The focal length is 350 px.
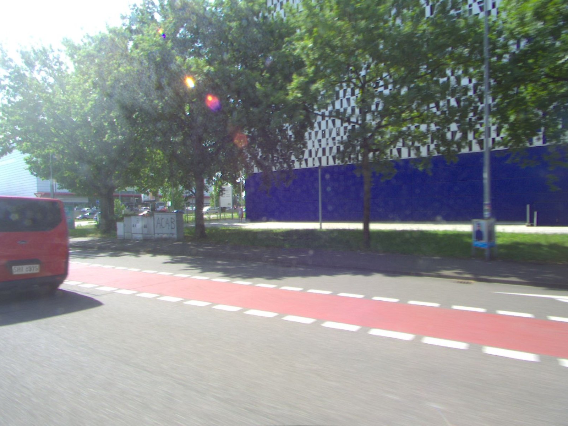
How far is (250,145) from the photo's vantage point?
18734mm

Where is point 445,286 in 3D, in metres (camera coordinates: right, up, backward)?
(3.71, -1.62, -7.81)

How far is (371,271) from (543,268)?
484 centimetres

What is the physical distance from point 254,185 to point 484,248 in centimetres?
2696

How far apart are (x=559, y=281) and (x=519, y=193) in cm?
1761

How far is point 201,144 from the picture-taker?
19.6m

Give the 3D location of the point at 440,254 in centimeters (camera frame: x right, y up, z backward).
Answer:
(559, -143, -1216)

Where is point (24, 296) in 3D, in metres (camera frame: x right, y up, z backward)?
(-5.08, -1.58, -7.05)

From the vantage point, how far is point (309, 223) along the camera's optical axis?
30.6 m

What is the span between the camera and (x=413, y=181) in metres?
26.5

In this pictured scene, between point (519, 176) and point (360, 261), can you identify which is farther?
point (519, 176)

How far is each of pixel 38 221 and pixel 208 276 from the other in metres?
3.96

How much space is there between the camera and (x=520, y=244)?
45.7 ft

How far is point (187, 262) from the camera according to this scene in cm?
1230

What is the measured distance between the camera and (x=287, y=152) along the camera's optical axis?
1935 centimetres

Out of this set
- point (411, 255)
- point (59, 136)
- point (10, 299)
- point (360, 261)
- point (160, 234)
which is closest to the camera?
point (10, 299)

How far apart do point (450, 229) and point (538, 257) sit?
9771mm

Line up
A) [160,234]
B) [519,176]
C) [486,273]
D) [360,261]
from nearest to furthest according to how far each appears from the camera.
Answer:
[486,273] < [360,261] < [160,234] < [519,176]

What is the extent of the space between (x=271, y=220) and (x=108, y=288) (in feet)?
88.5

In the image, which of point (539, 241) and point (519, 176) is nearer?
point (539, 241)

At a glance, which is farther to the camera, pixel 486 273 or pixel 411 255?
pixel 411 255

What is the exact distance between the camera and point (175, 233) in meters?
20.0

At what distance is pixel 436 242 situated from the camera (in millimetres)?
14803
